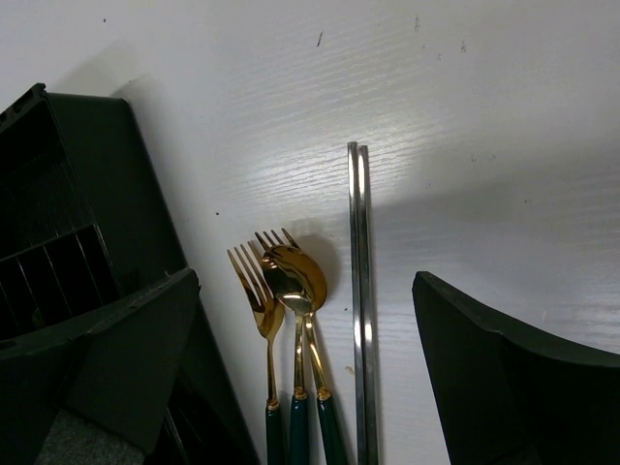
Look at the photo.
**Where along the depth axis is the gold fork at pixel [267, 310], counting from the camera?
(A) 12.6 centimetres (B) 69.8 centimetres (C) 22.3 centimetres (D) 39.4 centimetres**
C

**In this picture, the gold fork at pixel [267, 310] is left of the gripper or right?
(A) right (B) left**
B

